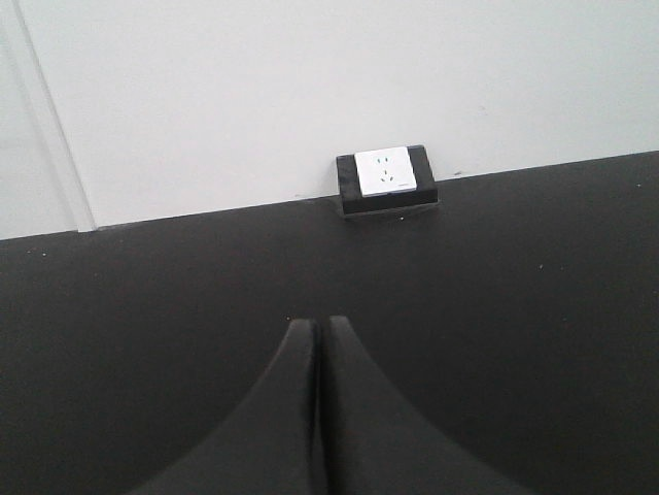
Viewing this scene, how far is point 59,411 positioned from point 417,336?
0.340 metres

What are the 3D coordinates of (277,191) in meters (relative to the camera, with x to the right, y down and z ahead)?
(-0.068, -0.056, 0.867)

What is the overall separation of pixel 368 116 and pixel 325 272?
0.306 m

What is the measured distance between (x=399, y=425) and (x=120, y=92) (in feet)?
2.666

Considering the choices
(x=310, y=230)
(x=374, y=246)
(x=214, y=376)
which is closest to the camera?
(x=214, y=376)

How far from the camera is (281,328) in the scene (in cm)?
54.0

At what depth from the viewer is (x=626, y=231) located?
622mm

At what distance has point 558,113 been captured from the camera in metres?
0.821

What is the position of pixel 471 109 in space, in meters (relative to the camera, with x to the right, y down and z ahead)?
(0.246, -0.183, 0.815)

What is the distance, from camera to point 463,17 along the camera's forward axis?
75.3cm

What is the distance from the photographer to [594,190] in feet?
2.427

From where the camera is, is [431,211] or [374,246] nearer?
[374,246]

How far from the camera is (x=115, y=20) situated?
74.3cm

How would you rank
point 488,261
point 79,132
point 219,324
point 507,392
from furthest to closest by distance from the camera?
point 79,132 > point 488,261 > point 219,324 > point 507,392

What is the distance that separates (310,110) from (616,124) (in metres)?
0.498

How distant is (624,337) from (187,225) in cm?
62.3

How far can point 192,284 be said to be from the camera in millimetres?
653

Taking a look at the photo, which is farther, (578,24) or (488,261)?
(578,24)

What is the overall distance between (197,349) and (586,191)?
0.587 m

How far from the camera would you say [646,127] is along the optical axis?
83.6 cm

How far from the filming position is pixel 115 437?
430mm

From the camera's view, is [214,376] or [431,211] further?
[431,211]

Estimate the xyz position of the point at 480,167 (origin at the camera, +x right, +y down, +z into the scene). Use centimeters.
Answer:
(27.5, -9.5, 85.8)
